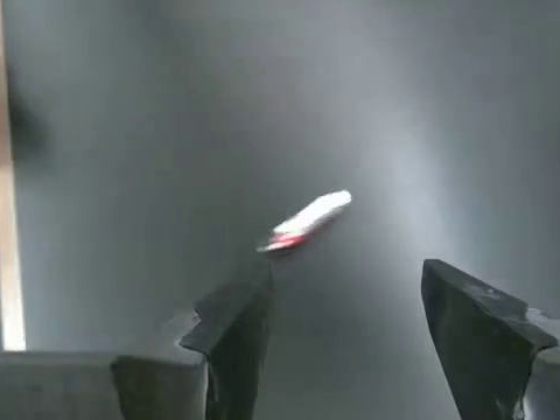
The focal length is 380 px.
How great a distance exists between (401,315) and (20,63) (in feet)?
1.094

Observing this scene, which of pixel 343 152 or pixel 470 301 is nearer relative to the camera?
pixel 470 301

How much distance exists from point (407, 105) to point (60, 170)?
0.244 metres

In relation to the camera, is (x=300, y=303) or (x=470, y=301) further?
(x=300, y=303)

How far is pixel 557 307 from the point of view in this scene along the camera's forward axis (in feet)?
0.650

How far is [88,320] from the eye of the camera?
0.253m

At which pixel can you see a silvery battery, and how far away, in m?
(307, 222), 0.236 m

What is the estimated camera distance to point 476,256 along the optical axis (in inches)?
8.39

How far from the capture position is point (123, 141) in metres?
0.275

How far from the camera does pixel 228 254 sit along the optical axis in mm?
242

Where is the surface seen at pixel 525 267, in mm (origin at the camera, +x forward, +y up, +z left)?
(205, -33, -141)

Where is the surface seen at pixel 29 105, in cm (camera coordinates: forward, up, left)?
(29.5, 7.8, 18.6)

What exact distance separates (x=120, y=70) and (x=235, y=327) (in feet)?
0.892

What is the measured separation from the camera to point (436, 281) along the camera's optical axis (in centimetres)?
9.0

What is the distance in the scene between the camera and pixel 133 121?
0.907ft

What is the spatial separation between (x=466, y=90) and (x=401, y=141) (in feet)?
0.172

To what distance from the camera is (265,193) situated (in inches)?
9.67

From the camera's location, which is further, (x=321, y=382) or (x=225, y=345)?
(x=321, y=382)
